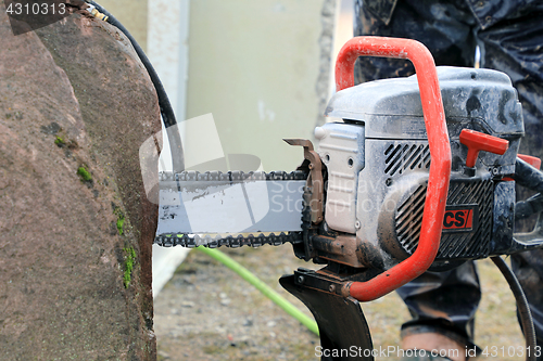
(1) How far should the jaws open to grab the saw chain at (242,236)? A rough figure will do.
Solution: 10 cm
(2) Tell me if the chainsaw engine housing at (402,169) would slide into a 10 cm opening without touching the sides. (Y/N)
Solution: N
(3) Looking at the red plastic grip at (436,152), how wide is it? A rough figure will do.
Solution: 15 cm
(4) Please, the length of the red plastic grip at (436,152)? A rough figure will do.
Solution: 29 cm
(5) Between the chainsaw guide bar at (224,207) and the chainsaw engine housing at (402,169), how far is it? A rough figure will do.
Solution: 23 cm
